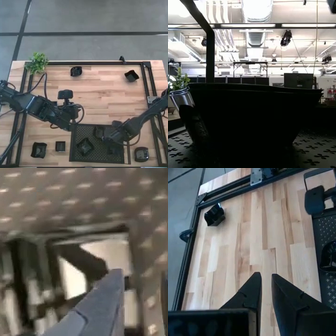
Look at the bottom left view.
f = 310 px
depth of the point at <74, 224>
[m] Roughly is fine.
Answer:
0.17
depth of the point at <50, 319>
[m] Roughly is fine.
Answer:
0.18
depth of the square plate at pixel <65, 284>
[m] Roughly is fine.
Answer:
0.17
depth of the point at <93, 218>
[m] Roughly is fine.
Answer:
0.17
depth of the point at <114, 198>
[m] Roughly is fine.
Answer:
0.16
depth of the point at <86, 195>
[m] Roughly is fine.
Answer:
0.16
